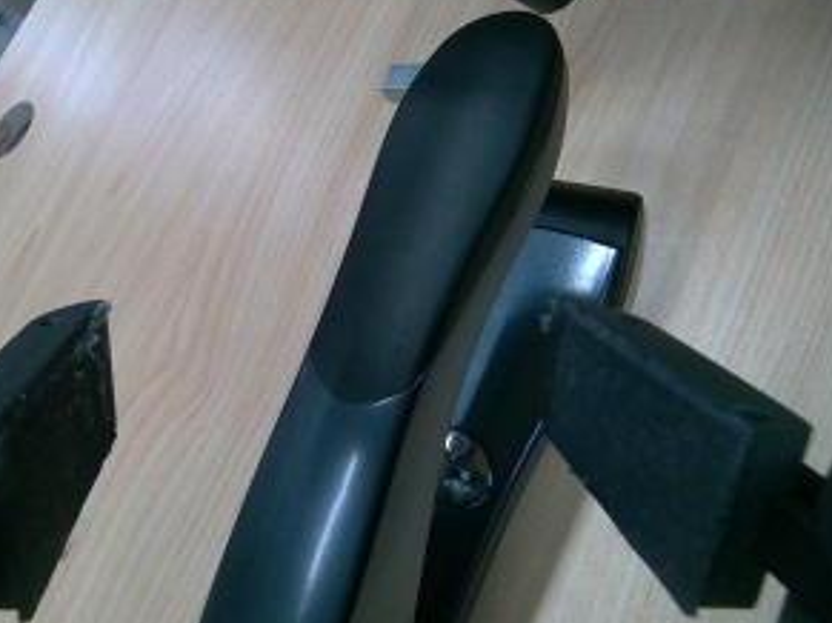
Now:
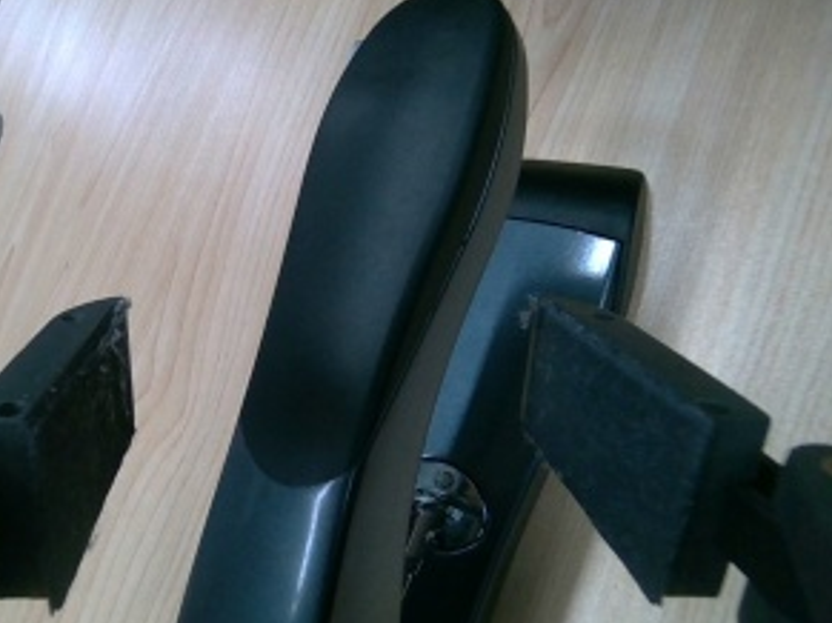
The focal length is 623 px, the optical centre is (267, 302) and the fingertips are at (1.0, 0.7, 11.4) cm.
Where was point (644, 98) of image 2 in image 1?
[644, 134]
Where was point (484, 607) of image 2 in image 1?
[483, 558]
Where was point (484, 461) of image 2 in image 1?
[491, 430]
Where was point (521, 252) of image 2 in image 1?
[535, 254]
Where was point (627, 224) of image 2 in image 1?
[627, 235]
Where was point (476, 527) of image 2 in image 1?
[480, 488]
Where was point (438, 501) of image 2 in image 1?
[449, 460]
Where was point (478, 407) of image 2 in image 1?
[488, 386]
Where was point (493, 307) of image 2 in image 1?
[506, 299]
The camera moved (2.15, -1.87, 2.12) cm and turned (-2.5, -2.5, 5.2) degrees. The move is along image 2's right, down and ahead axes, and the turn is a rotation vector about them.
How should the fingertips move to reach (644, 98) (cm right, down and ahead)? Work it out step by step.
Same point in image 1: (644, 134)
Lens distortion: small
Without the rotation = (644, 134) rotated by (2.5, 2.5, -5.2) degrees = (669, 63)
Shift in y = 63 − 98 = -35 px
Pixels from centre = 63 − 302 = -239 px
Depth = (focal length × move down − pixels from centre × move ahead) / shift = (623 × (-1.87) − (-239) × 2.12) / (-35) = (-1165.01 − (-506.68)) / (-35) = -658.33 / (-35) = 18.8 cm
Right of the camera ≈ 11.5 cm
Down from the camera ≈ -6.3 cm
From the fingertips = (right, down, depth) − fingertips = (11.5, -6.3, 18.8) − (1.0, 0.7, 11.4) = (10.5, -7.0, 7.4) cm
Would the fingertips close on that exact spot? no
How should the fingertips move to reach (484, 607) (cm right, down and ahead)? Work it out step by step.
Same point in image 1: (483, 558)
Lens distortion: small
Without the rotation = (483, 558) rotated by (2.5, 2.5, -5.2) degrees = (531, 509)
Shift in y = 509 − 607 = -98 px
Pixels from centre = 509 − 302 = 207 px
Depth = (focal length × move down − pixels from centre × move ahead) / shift = (623 × (-1.87) − 207 × 2.12) / (-98) = (-1165.01 − 438.84) / (-98) = -1603.85 / (-98) = 16.4 cm
Right of the camera = (x − centre x) × depth / focal length = (484 − 267) × 16.4 / 623 = 5.7 cm
Down from the camera = (y − centre y) × depth / focal length = (607 − 302) × 16.4 / 623 = 8.0 cm
From the fingertips = (right, down, depth) − fingertips = (5.7, 8.0, 16.4) − (1.0, 0.7, 11.4) = (4.7, 7.3, 5.0) cm
Would the fingertips close on that exact spot? no
